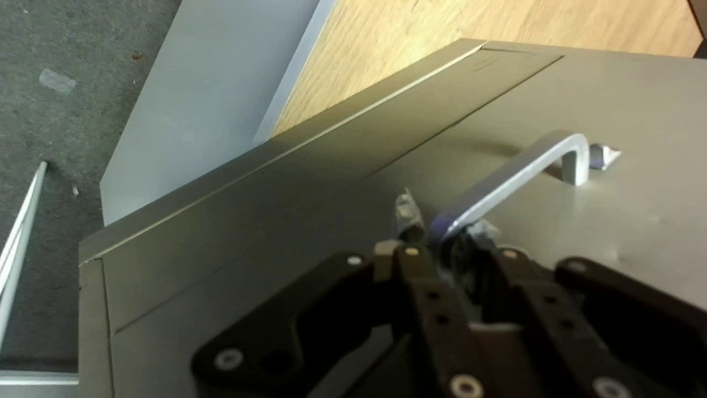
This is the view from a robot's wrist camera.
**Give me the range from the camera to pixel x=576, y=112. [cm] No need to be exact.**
25 centimetres, roughly.

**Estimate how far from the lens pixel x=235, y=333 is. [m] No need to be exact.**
The camera is 0.09 metres from pixel x=235, y=333.

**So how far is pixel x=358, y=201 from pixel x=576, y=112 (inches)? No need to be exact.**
I get 6 inches.

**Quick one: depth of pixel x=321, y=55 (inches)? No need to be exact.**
I'd estimate 14 inches.

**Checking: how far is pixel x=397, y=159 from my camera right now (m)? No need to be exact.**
0.26 metres.

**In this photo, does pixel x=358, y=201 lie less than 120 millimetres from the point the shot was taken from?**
No.

